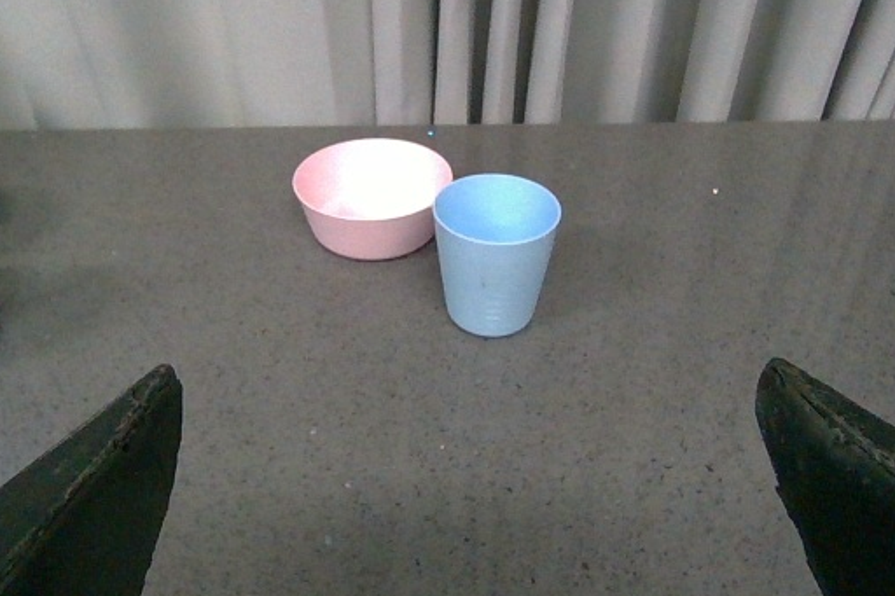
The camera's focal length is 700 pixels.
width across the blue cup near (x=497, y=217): 65 mm
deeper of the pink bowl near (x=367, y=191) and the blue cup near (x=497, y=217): The pink bowl
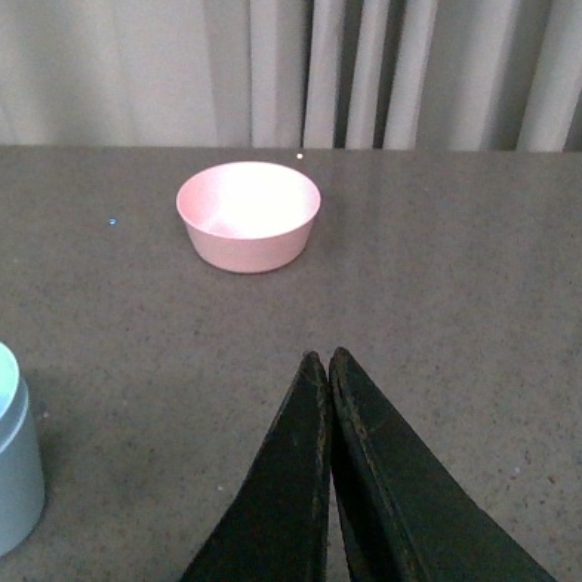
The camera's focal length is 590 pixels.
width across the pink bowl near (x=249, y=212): 111 mm
